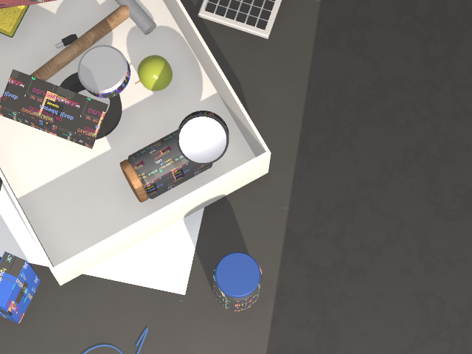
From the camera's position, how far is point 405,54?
10.661 feet

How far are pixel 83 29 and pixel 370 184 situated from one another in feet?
3.528

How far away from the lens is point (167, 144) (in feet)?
7.125

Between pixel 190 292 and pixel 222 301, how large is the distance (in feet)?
0.262

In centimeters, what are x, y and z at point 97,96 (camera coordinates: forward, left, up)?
(221.1, 23.3, 13.6)

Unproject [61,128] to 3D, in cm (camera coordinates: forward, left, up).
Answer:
(210.8, 28.0, 7.8)

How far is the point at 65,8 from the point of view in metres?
2.317

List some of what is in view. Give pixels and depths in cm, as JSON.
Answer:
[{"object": "jar", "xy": [237, 281], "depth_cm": 206.7}, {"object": "box", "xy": [52, 108], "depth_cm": 210.9}]

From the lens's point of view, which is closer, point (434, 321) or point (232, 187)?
point (232, 187)

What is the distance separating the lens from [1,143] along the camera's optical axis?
7.384 feet

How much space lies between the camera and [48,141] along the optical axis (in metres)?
2.253

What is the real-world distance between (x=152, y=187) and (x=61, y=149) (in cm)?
19.3

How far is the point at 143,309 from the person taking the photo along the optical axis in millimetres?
2183

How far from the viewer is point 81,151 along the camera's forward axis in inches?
88.54

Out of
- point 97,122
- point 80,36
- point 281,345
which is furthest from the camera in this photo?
point 281,345

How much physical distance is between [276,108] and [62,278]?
47.2 centimetres

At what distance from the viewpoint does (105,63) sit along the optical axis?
7.209ft

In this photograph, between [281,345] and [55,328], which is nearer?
[55,328]
